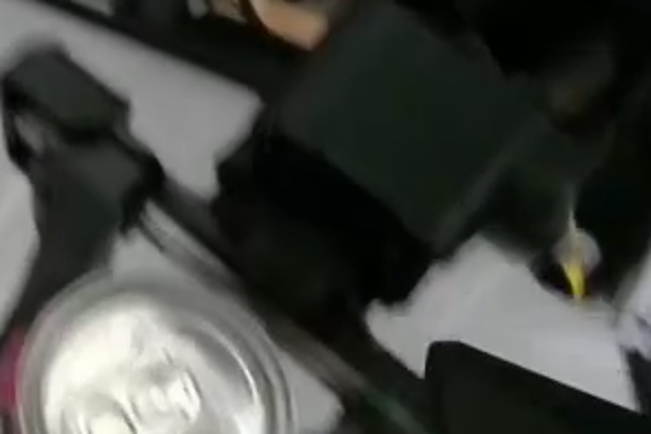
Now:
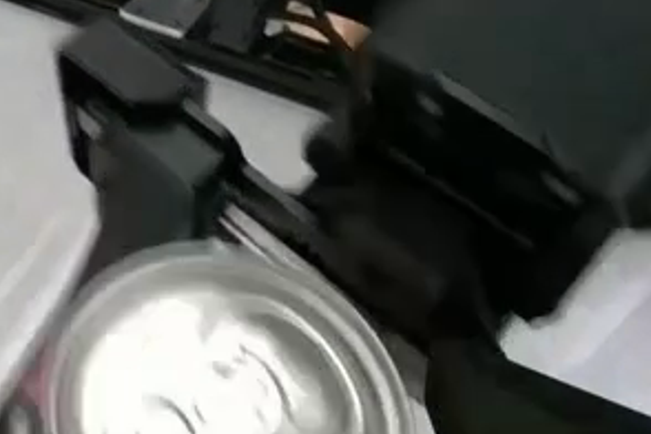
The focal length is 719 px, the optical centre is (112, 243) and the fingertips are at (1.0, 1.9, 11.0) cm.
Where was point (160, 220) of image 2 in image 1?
[93, 226]
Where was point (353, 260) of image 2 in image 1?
[256, 263]
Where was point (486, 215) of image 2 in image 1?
[360, 234]
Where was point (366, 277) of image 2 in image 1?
[267, 276]
